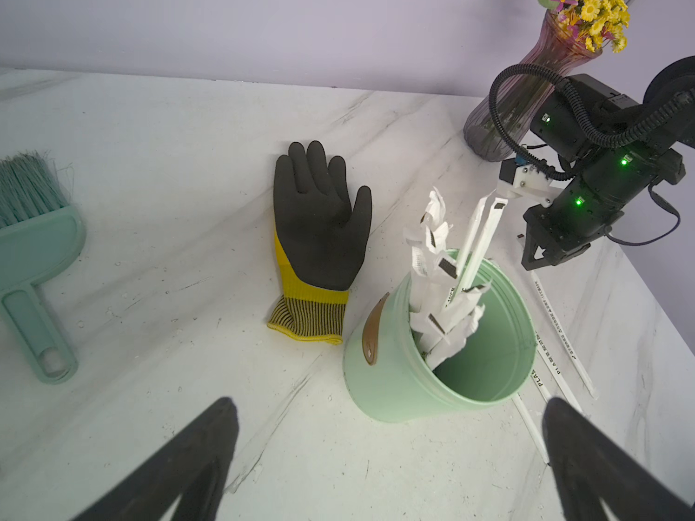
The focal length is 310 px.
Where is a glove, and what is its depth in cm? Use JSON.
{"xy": [322, 231], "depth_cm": 36.3}
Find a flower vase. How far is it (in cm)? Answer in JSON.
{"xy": [558, 51], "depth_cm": 43.9}
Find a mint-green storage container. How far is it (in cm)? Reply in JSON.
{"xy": [397, 390], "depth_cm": 22.7}
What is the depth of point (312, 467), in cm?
27.2
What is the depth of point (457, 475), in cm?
31.5
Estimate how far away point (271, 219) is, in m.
0.364
